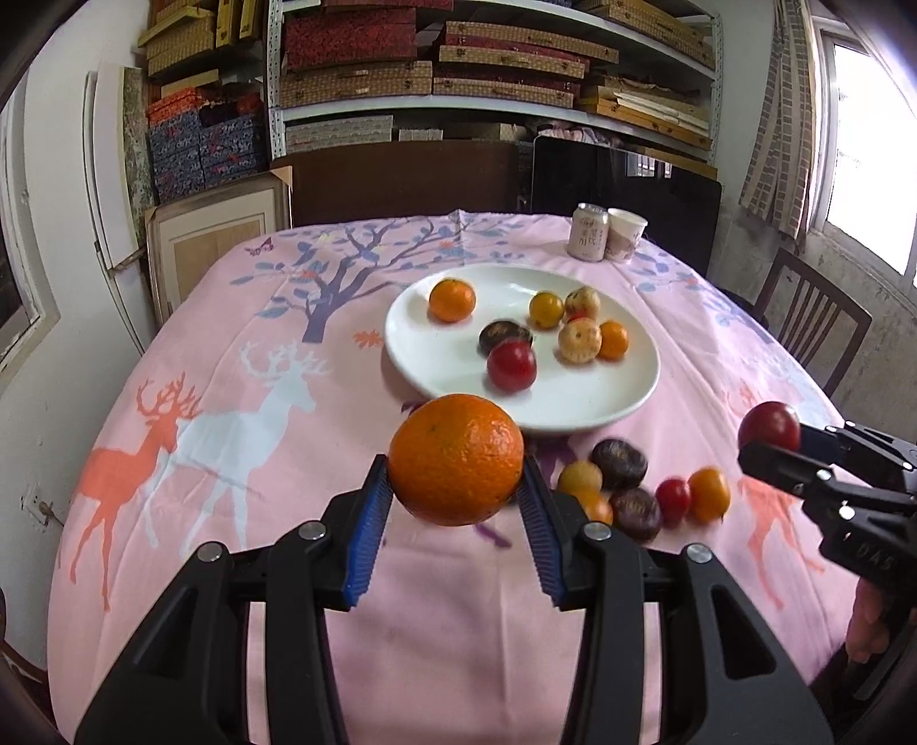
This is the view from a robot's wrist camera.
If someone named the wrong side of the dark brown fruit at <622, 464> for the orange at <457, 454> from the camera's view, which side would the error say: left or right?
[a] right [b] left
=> a
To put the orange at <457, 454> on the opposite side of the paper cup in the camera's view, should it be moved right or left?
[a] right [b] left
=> a
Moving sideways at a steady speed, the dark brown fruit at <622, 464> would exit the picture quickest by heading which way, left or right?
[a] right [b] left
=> a
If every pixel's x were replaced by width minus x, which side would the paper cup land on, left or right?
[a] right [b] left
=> b
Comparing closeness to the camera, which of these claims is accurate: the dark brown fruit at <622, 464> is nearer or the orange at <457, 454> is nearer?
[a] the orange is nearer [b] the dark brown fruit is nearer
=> a
